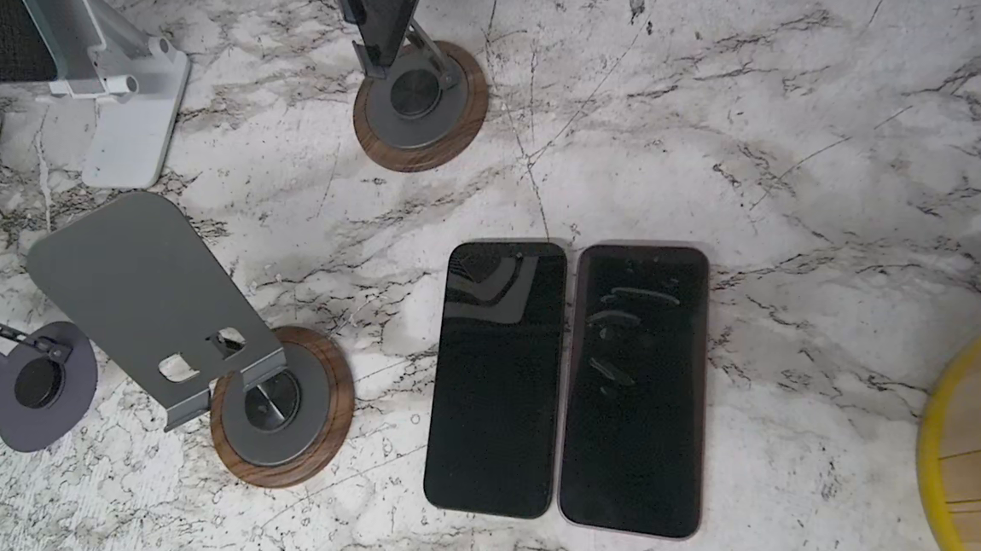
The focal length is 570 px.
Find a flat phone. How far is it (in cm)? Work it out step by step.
Location: (496, 385)
Edge pixels: (486, 512), (504, 242)
Span in the image = √((504 − 486)² + (512 − 242)²) = 271 px
Real span ≈ 14.9 cm
Distance = focal length × real span ÷ span in the image = 570 × 14.9 ÷ 271 = 31.3 cm
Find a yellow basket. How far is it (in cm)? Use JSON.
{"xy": [933, 449], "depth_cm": 26.5}
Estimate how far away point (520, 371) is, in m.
0.327
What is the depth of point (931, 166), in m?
0.315
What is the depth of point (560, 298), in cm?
33.2
